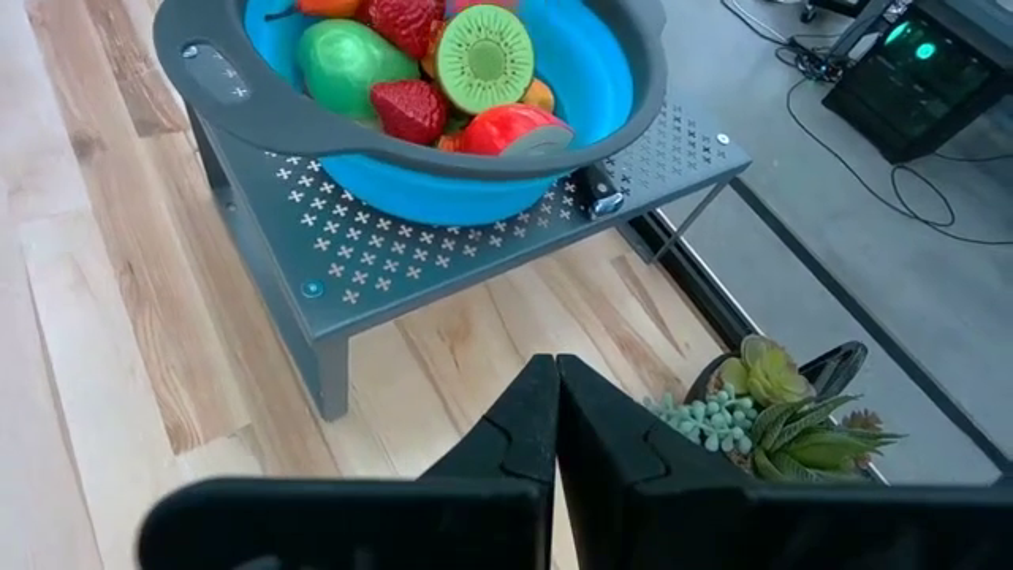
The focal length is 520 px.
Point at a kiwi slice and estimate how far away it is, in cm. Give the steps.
Position in the image: (483, 49)
Edge pixels: (438, 71), (530, 43)
Apparent size = sqrt((530 - 438)^2 + (71 - 43)^2) = 96 px
Real size: about 4.7 cm
Depth = focal length * real size / apparent size = 520 * 4.7 / 96 = 25.5 cm
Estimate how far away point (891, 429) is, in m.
1.554
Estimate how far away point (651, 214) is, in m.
0.484
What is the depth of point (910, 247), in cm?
206.8
